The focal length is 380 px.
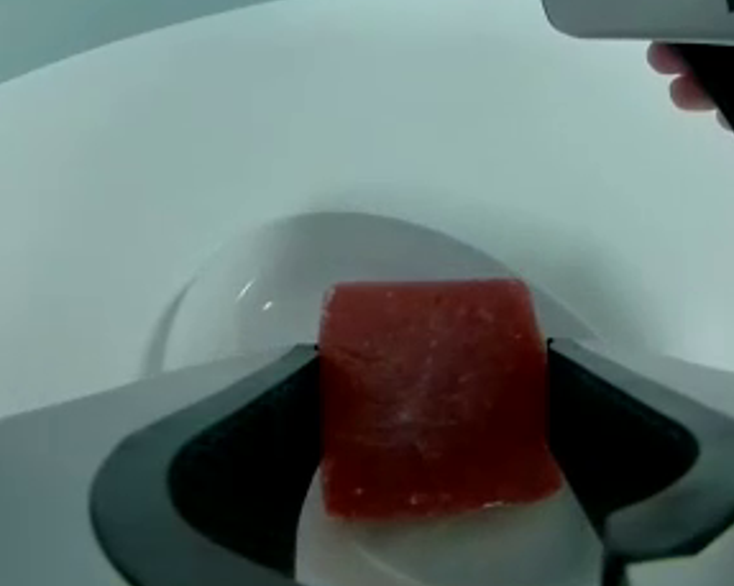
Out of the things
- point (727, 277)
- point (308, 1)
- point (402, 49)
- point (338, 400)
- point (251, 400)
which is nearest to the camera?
point (251, 400)

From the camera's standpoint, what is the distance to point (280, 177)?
8.20 inches

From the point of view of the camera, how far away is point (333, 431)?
96mm

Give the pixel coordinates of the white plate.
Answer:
(234, 280)

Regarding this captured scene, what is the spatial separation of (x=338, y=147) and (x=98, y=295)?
149mm

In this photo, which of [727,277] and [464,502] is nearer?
[464,502]

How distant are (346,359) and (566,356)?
0.166 feet

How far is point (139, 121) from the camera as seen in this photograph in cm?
22.2

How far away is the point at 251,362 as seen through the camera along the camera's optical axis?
0.292ft

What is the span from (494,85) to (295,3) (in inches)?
9.19

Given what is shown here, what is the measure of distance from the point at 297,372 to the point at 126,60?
0.314 meters

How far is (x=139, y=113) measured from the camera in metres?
0.226

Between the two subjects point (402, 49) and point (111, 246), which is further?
point (402, 49)

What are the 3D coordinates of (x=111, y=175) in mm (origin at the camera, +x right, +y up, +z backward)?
(-149, 57, -201)

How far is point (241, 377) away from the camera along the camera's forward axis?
3.19 inches

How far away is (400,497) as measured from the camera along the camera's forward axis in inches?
3.66

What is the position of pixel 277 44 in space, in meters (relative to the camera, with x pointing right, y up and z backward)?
(-0.084, 0.202, -0.281)

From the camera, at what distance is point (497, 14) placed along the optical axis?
1.155 ft
